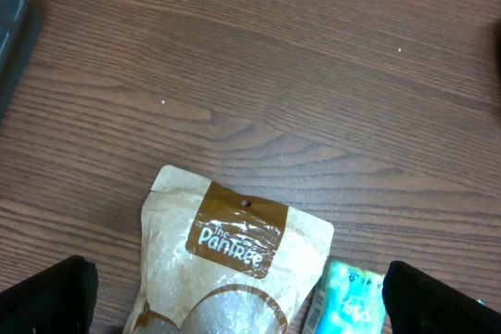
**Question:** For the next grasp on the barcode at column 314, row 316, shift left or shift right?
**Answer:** right

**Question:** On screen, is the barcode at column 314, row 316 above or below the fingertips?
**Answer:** Below

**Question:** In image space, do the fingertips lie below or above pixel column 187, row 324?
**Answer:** Above

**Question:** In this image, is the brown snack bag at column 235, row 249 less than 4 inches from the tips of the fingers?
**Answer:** No

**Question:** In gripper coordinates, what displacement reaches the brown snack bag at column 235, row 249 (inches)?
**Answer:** 0.1 left; 3.4 down; 4.4 forward

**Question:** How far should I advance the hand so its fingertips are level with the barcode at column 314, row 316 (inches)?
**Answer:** 3.6

